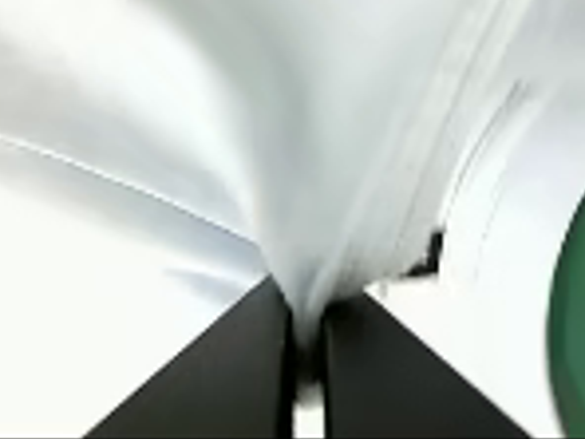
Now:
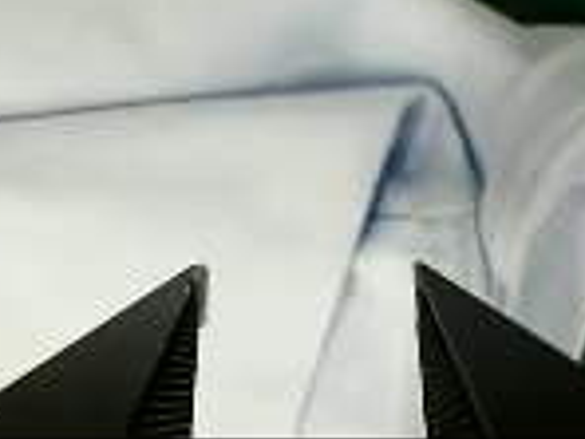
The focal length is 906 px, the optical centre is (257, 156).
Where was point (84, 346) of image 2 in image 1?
on the gripper
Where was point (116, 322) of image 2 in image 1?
on the gripper
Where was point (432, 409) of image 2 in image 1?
on the gripper
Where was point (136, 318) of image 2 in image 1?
on the gripper
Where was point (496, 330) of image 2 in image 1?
on the gripper
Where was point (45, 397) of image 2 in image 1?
on the gripper
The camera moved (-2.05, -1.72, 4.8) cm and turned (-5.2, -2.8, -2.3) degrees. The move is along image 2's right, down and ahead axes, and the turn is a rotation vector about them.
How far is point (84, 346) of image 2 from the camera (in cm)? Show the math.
Same point in image 1: it moves with the camera, so can't triangulate
Depth ≈ 13.0 cm
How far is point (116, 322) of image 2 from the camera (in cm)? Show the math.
Same point in image 1: it moves with the camera, so can't triangulate
Depth ≈ 13.9 cm
